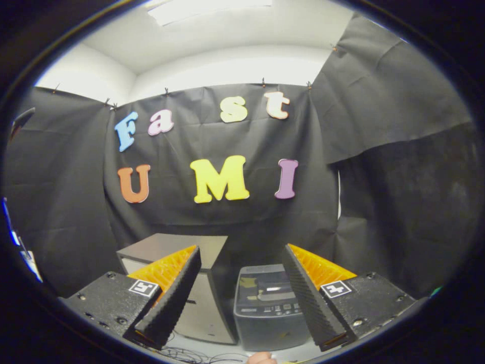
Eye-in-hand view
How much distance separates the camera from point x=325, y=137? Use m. 0.612
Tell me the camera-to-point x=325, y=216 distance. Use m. 0.590
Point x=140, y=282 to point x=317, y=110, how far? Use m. 0.839
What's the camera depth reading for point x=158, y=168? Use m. 0.619
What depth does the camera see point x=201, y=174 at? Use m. 0.610
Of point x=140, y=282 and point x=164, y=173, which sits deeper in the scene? point x=164, y=173
